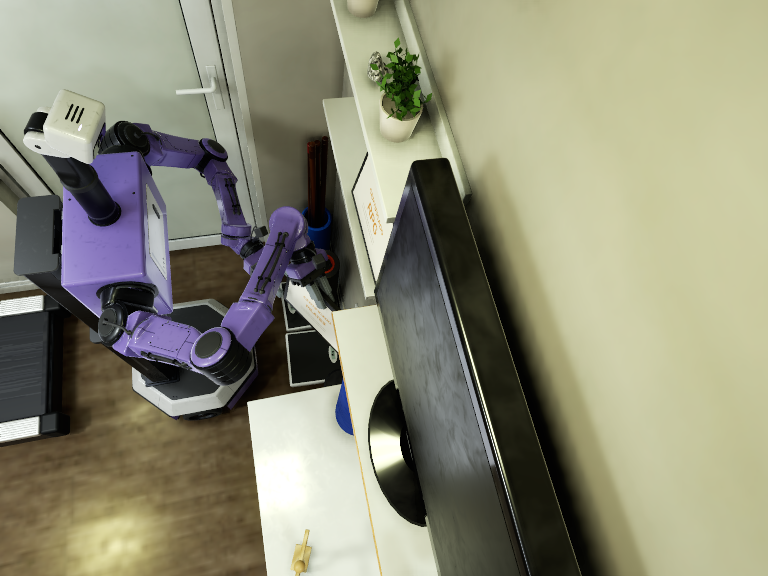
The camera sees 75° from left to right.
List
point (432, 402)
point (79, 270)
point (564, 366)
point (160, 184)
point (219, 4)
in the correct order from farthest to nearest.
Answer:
point (160, 184), point (219, 4), point (79, 270), point (432, 402), point (564, 366)

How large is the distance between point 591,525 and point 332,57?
1405mm

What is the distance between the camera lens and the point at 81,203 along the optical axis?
102.5 cm

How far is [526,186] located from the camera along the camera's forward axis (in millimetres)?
578

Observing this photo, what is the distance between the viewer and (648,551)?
18.15 inches

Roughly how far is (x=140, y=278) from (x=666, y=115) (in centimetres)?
102.8

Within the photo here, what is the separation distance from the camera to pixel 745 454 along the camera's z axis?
1.128ft

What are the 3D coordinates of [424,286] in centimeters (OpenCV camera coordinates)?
(5.0, -0.2, 61.7)

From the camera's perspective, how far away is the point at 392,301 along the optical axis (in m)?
0.81

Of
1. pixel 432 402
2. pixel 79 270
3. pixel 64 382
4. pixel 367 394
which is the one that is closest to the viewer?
pixel 432 402

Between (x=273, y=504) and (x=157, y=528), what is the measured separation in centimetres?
92.2

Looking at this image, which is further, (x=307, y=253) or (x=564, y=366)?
(x=307, y=253)

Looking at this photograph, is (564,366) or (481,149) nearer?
(564,366)

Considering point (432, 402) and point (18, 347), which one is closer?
point (432, 402)

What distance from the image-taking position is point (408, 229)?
650mm

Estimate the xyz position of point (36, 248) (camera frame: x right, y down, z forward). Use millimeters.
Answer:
(-777, -88, 1112)

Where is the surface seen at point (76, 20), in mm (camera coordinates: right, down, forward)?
(-827, -719, 1338)

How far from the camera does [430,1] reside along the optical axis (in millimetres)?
780

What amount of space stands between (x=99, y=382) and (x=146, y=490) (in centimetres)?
52.9

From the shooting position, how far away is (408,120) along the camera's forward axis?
0.74m

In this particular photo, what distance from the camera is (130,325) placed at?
1.03m

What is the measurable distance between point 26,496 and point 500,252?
2290mm

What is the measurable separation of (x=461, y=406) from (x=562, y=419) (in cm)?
12.8
